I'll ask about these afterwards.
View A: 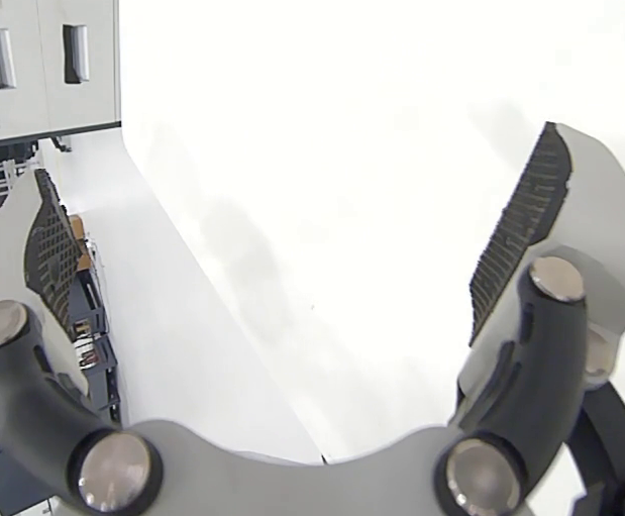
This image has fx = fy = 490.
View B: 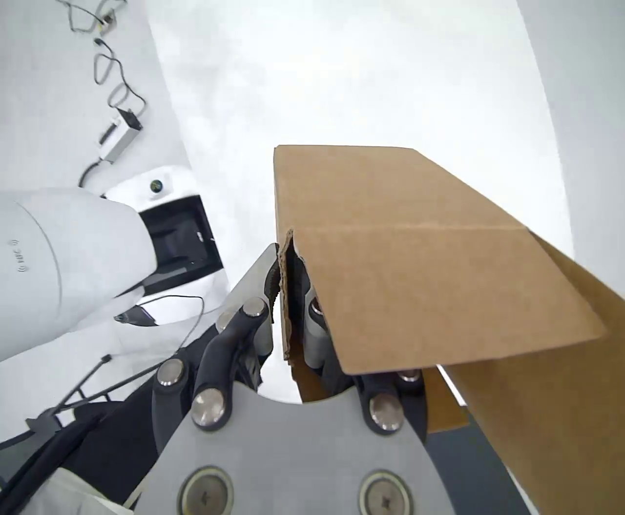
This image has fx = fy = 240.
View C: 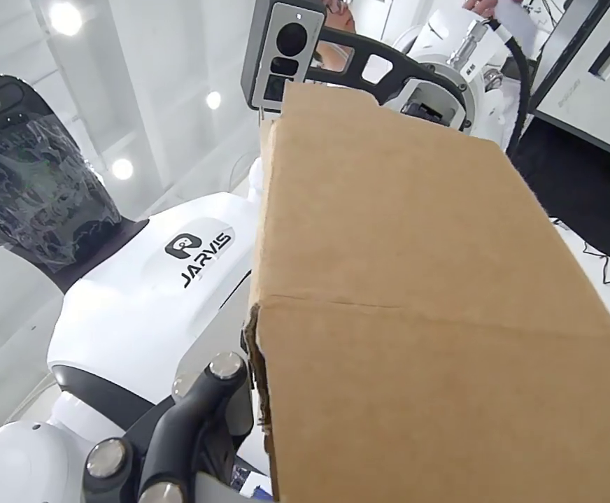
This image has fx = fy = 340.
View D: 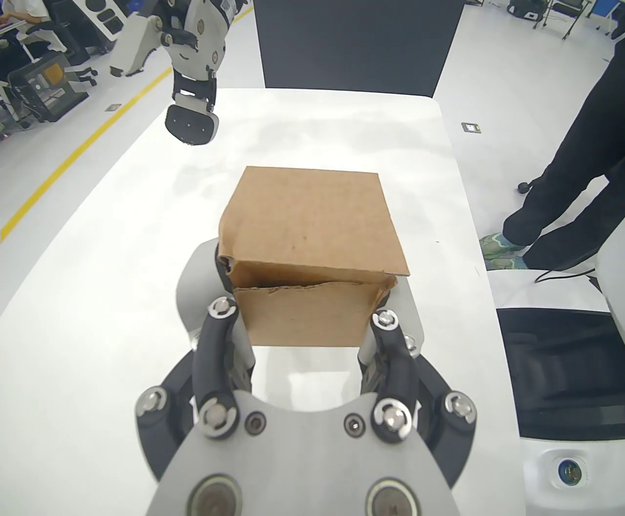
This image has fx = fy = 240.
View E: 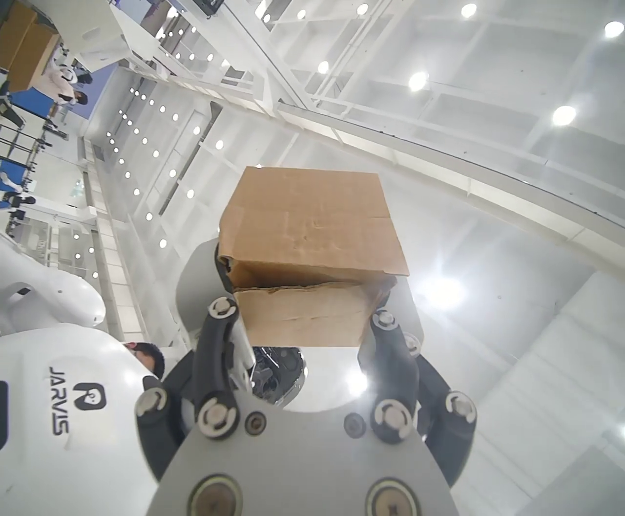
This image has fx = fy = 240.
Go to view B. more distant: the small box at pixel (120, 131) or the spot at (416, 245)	The small box at pixel (120, 131)
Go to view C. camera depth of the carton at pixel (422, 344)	6.9cm
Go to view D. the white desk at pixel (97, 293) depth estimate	27.5cm
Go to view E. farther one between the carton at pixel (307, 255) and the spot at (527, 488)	The spot at (527, 488)
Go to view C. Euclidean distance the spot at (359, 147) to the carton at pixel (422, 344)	7.0cm
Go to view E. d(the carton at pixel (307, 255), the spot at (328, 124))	634.2cm
